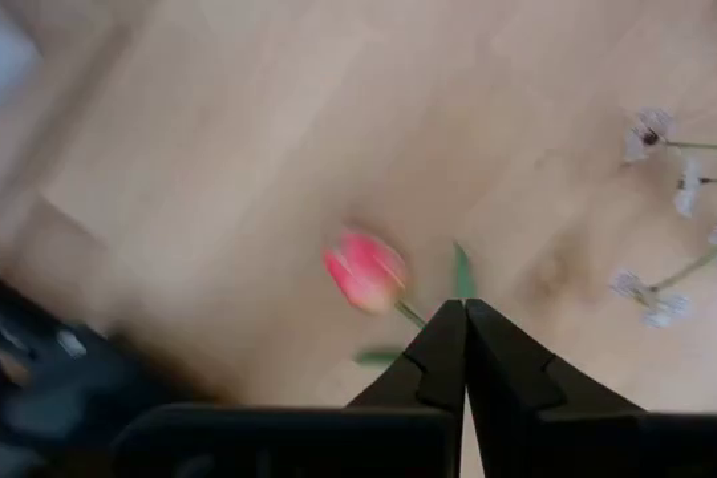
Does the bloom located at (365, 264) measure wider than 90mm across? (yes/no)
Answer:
No
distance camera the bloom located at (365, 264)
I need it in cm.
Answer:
21.3cm
